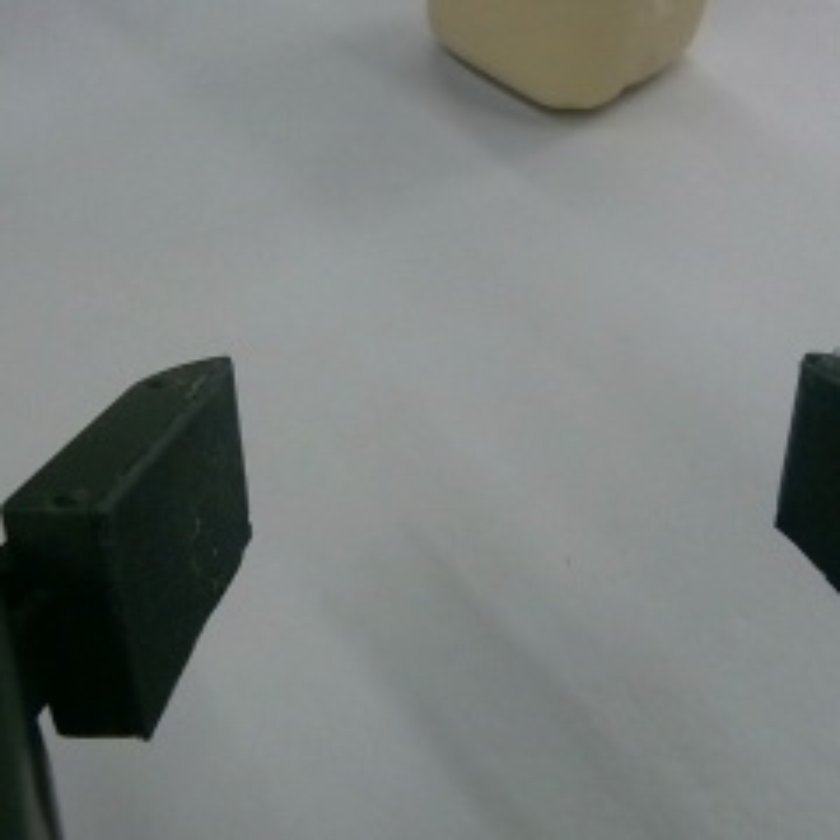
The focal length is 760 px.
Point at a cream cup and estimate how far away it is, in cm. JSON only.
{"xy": [568, 40], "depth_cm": 24.1}
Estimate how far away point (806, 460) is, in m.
0.10
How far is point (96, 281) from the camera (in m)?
0.22
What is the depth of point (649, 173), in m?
0.26
